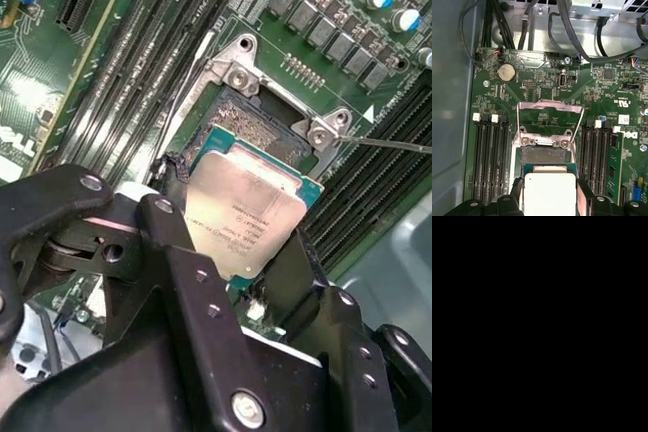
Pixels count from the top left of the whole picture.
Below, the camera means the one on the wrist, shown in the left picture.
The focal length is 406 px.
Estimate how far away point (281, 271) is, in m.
0.151
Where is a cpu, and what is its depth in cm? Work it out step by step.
Pixel: (247, 215)
Endpoints: (188, 180), (285, 238)
Span in pixels = sqrt((285 - 188)^2 + (238 - 180)^2) = 113 px
Physical span ≈ 4.3 cm
Depth = focal length * physical span / span in pixels = 406 * 4.3 / 113 = 15.4 cm
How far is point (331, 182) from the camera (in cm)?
20.6
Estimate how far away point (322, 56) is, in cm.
17.7
